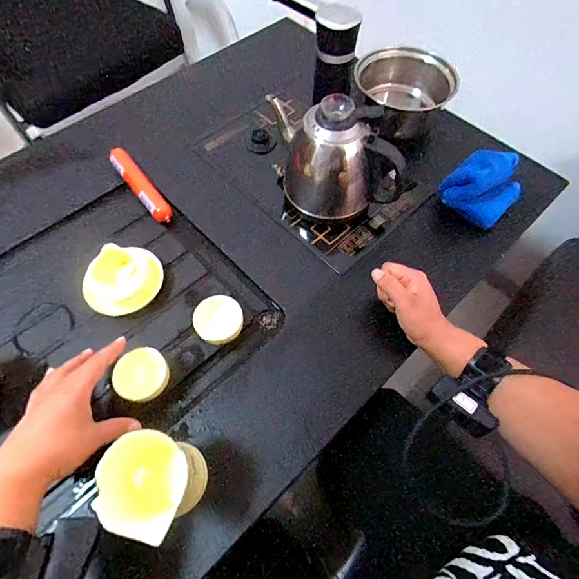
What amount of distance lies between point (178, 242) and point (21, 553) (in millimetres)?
395

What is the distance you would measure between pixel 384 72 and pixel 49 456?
2.360ft

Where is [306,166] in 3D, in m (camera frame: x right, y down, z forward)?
(0.024, -0.172, 0.515)

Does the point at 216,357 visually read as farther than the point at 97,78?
No

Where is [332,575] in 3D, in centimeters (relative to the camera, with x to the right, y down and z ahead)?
(6.1, 40.9, 50.6)

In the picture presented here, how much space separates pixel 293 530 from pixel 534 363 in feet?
1.948

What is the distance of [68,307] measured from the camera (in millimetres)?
500

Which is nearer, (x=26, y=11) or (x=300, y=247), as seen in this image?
(x=300, y=247)

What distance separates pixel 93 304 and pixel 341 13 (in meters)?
0.487

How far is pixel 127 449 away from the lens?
31.7 cm

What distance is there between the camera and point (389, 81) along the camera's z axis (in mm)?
651

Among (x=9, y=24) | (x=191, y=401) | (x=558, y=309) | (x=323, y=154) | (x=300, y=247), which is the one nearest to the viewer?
(x=191, y=401)

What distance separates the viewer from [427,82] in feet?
2.034

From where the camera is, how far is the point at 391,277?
0.435m

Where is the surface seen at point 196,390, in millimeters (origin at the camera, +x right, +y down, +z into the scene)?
(-115, 126, 452)

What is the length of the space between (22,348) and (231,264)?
28.7cm

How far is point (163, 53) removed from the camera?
1.034 meters

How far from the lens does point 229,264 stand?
1.765ft

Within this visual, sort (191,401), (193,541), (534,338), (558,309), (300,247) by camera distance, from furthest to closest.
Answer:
1. (534,338)
2. (558,309)
3. (300,247)
4. (191,401)
5. (193,541)

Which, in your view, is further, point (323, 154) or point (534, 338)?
point (534, 338)

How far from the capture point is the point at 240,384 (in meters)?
0.462

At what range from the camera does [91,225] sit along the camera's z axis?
1.835 feet

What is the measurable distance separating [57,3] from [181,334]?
0.917 metres
